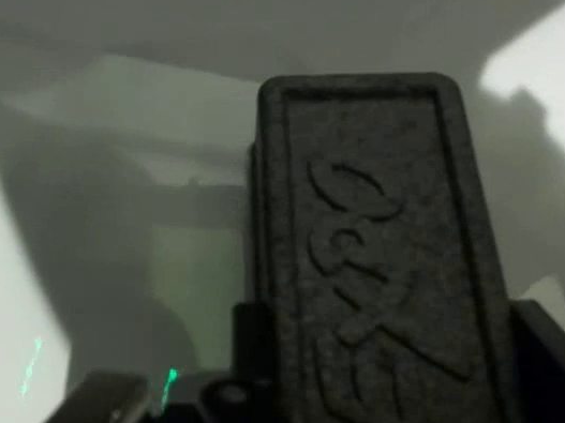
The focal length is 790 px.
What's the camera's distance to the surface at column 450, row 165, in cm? 17.3cm
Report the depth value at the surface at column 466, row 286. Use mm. 158mm
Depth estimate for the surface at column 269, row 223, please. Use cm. 16.1cm
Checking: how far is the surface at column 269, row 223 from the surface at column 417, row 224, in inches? 1.2in
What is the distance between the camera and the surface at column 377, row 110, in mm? 181mm
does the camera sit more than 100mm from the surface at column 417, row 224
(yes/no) yes
